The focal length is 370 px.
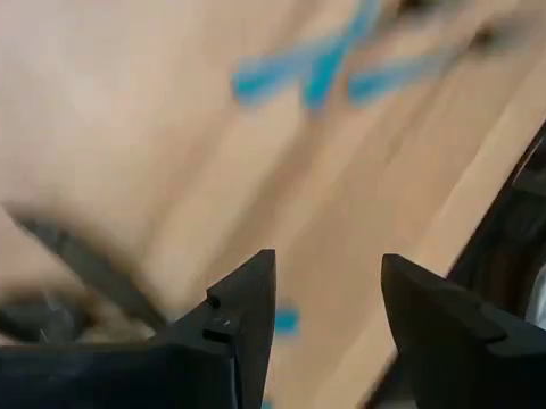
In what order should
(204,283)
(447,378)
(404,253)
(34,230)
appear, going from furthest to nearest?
1. (404,253)
2. (204,283)
3. (34,230)
4. (447,378)

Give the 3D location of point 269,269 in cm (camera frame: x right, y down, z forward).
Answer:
(-0.1, 1.7, 9.4)

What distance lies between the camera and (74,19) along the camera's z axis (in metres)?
0.211

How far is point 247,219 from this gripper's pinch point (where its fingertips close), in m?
0.153

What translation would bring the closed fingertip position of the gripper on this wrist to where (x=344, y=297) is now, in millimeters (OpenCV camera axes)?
(39, 53, 180)

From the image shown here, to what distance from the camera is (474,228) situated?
12.28 inches

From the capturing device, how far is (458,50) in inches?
10.89

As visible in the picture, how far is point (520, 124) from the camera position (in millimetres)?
305

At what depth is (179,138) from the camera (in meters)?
0.236

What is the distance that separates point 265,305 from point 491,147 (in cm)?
29.5

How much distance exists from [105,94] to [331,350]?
0.245 m

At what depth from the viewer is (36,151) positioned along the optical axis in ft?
0.713

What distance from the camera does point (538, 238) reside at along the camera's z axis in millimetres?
304

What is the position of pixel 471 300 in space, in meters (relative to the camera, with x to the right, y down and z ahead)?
(0.040, 0.019, 0.071)

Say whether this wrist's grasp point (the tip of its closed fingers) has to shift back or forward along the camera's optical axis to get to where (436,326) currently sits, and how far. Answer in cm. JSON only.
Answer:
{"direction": "back", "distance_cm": 3.9}

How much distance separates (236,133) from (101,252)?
0.372 ft

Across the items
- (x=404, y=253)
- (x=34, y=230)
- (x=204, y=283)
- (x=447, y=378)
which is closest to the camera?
(x=447, y=378)

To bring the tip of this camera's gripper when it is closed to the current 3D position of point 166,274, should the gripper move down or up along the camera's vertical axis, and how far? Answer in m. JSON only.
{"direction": "down", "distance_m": 0.026}

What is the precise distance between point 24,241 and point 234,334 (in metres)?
0.213

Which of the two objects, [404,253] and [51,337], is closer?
[51,337]

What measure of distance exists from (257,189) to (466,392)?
205 mm

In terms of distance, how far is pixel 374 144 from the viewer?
10.74 inches

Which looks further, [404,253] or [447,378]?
[404,253]

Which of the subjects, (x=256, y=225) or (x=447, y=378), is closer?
(x=447, y=378)

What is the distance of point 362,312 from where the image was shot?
0.296 m

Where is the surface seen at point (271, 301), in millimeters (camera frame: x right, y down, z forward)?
(0, 25, 93)

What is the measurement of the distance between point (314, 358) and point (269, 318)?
0.223 metres
